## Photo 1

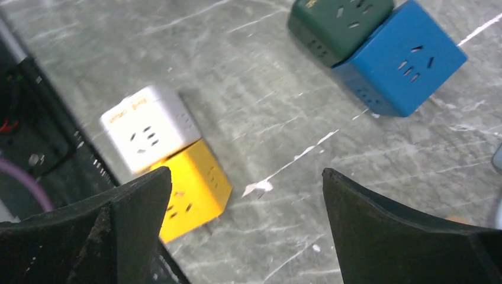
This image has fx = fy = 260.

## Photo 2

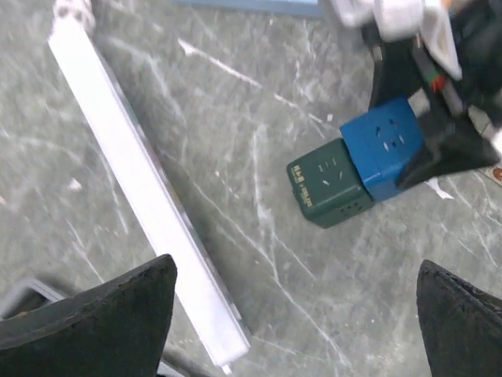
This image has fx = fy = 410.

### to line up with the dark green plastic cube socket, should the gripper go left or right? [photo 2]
right

